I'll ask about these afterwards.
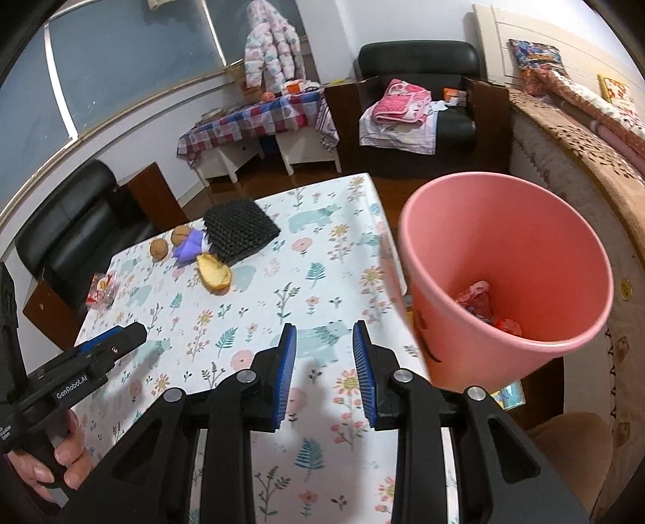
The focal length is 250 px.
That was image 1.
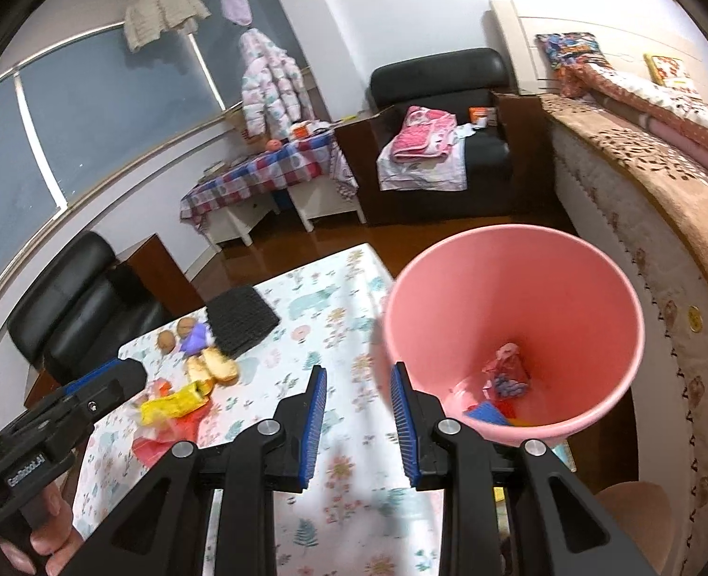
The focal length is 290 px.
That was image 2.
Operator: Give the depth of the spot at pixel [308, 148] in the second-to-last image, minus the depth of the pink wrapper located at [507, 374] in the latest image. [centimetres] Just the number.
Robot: 106.4
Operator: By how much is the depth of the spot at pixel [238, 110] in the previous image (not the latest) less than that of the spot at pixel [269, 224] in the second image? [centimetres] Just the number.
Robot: 64.3
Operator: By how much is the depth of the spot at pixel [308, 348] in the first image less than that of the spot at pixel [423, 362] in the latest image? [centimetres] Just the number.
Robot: 9.3
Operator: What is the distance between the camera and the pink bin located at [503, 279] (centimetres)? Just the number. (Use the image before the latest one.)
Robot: 28.9
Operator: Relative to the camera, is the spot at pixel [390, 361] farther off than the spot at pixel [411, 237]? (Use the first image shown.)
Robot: No.
